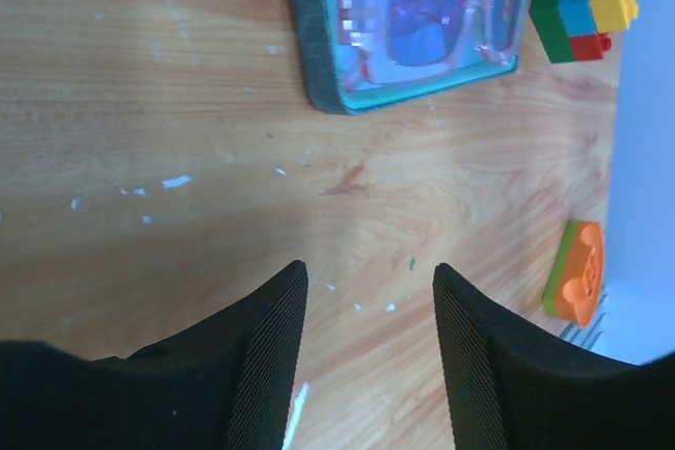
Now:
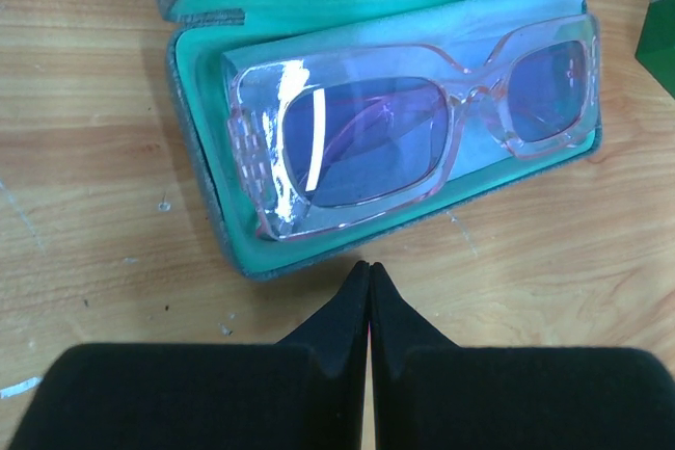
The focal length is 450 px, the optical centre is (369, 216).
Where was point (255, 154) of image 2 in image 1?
[370, 11]
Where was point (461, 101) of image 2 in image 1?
[470, 6]
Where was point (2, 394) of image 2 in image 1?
[164, 185]
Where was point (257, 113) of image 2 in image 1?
out of view
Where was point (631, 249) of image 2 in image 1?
[518, 156]
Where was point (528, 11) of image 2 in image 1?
out of view
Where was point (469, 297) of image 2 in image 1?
[436, 170]
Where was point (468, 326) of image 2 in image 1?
[434, 192]
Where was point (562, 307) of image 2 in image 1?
[482, 189]
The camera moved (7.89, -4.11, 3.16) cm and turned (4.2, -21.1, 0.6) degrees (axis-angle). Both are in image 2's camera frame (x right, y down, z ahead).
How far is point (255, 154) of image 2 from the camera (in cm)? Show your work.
Match in image 1: (370, 11)
Lens distortion: small
Without the rotation = (370, 11) rotated by (-4.2, 21.1, -0.6) degrees = (539, 36)
Parallax in x = 539 − 255 = 284 px
Pixels from centre = 539 − 369 = 170 px
Depth = (focal length × move right − pixels from centre × move ahead) / parallax = (450 × 7.89 − 170 × 3.16) / 284 = (3550.5 − 537.2) / 284 = 3013.3 / 284 = 10.6 cm
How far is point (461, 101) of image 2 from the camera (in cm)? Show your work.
Match in image 1: (470, 6)
Lens distortion: small
Without the rotation = (470, 6) rotated by (-4.2, 21.1, -0.6) degrees = (660, 12)
Parallax in x = 660 − 461 = 199 px
Pixels from centre = 660 − 369 = 291 px
Depth = (focal length × move right − pixels from centre × move ahead) / parallax = (450 × 7.89 − 291 × 3.16) / 199 = (3550.5 − 919.56) / 199 = 2630.94 / 199 = 13.2 cm
